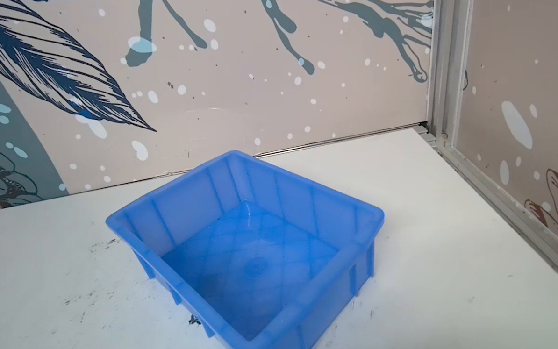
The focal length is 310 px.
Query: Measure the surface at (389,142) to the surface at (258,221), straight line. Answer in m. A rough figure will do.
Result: 0.22 m.
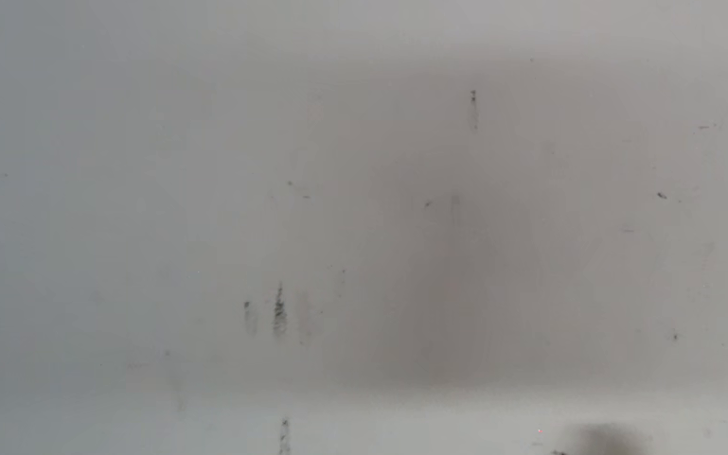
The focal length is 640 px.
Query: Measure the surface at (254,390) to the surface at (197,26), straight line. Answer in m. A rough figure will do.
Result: 0.12 m.
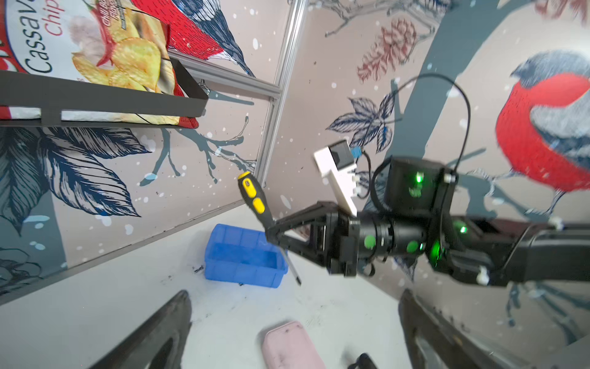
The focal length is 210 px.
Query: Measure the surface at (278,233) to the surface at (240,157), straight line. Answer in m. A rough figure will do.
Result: 0.55 m.
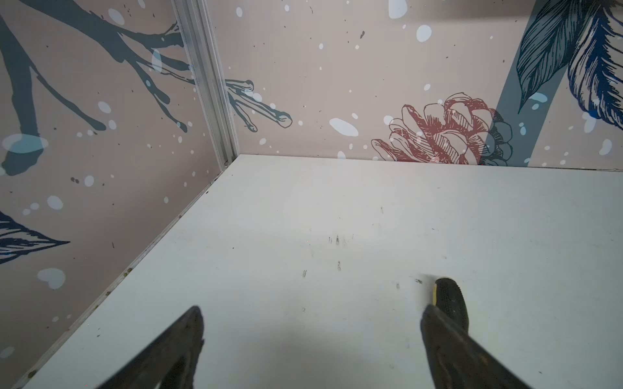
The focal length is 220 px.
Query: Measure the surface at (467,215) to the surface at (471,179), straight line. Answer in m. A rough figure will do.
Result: 0.10 m.
